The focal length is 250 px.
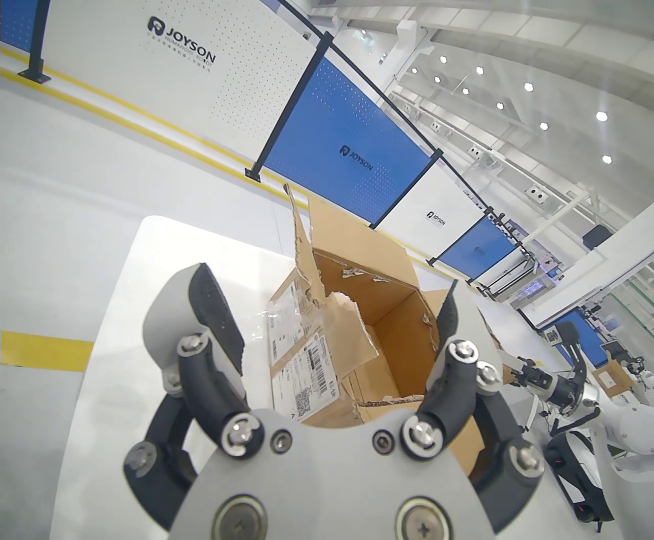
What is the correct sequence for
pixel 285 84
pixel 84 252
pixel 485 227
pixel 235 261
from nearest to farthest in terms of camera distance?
1. pixel 235 261
2. pixel 84 252
3. pixel 285 84
4. pixel 485 227

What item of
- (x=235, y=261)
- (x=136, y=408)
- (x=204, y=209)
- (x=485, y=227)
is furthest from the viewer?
(x=485, y=227)

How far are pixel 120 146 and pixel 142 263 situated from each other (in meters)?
1.572

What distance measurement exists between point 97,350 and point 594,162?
926.3cm

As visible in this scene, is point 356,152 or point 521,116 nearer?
point 356,152

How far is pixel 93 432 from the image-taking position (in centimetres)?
21.6

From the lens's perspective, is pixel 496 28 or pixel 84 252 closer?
pixel 84 252

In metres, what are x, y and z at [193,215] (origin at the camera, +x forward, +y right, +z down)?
(1.385, -0.812, -0.317)

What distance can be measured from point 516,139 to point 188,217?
29.445ft

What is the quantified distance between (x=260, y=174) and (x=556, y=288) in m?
6.299

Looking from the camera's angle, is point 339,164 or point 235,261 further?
point 339,164

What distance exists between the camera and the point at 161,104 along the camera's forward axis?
1649 millimetres

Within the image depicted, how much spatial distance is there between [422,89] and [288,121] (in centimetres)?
821.2

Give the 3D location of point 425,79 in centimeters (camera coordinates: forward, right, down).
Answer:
(768.6, 298.2, -624.9)

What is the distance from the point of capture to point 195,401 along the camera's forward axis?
0.259 ft

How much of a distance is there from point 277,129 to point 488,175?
7.178 metres

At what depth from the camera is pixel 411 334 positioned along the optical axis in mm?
536

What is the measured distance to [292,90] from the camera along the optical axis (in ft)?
5.727

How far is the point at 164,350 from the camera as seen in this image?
9.1 cm

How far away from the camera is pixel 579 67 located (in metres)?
4.759

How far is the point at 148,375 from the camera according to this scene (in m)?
0.277

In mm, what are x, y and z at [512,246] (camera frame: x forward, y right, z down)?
(3810, 2852, -376)

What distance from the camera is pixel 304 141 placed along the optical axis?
2.029 meters
